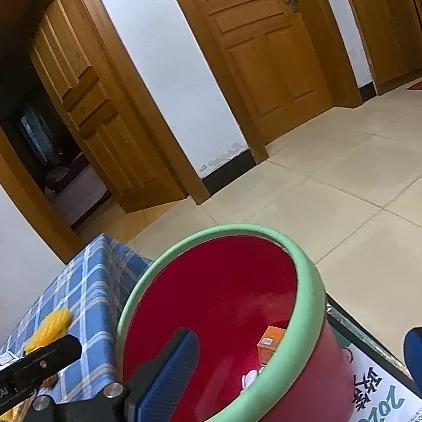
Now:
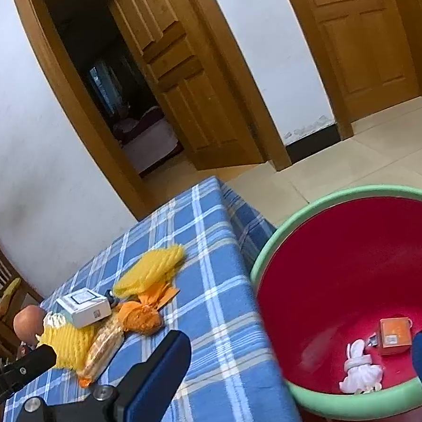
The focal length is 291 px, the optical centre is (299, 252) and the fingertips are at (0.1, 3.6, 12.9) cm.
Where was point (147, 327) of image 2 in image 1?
[47, 381]
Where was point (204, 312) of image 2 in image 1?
[78, 366]
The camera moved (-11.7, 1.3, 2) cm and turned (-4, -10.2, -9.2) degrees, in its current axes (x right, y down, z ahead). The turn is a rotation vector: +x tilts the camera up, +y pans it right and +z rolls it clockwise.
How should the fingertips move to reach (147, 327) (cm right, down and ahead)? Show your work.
In image 1: (47, 381)
Lens distortion: too large to triangulate
Depth by eye: about 23.8 cm
Right of the camera: about -14.2 cm
Down from the camera: about 6.9 cm
Offset = (right, down, depth) - fingertips = (-14.2, 6.9, 23.8) - (0.1, 3.6, 12.9) = (-14.3, 3.3, 10.9) cm
Would the fingertips close on that exact spot? no
